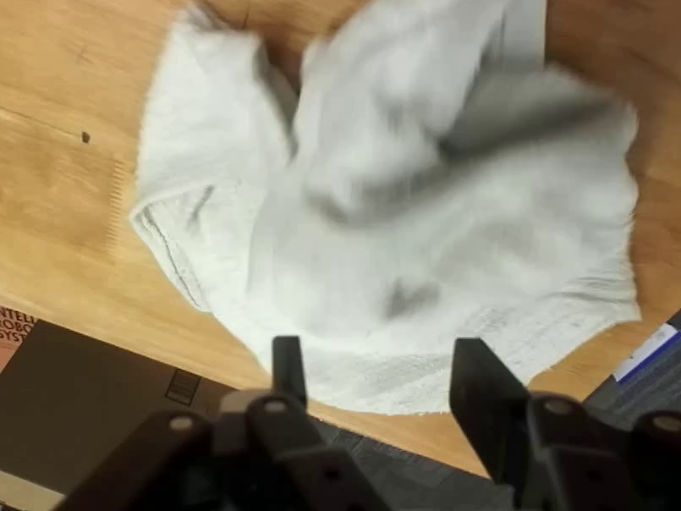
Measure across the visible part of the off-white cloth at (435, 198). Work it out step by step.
Real span ≈ 21.5 cm
Opposite edges: (135, 201), (637, 197)
Span in the image = √((637 − 135)² + (201 − 197)²) = 502 px
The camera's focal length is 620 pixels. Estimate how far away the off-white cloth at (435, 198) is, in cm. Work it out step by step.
Depth = focal length × real span / span in the image = 620 × 21.5 / 502 = 26.6 cm
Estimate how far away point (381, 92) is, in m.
0.227
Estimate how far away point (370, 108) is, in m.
0.228
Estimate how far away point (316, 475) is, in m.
0.096
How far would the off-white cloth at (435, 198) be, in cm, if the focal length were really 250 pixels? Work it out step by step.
Depth = focal length × real span / span in the image = 250 × 21.5 / 502 = 10.7 cm
